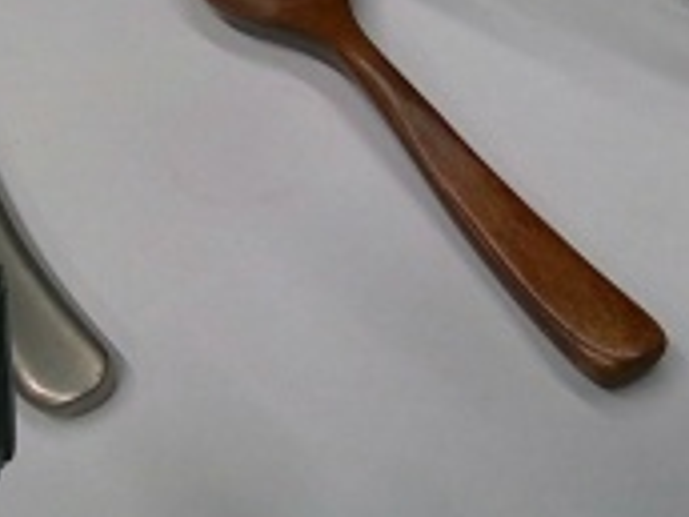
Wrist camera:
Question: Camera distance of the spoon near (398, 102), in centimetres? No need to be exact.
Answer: Around 19 centimetres.

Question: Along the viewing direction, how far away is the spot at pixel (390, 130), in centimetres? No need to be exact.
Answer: Around 20 centimetres.

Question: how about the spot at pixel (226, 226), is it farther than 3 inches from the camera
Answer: Yes.

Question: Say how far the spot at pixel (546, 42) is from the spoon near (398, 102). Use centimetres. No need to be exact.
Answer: Around 4 centimetres.

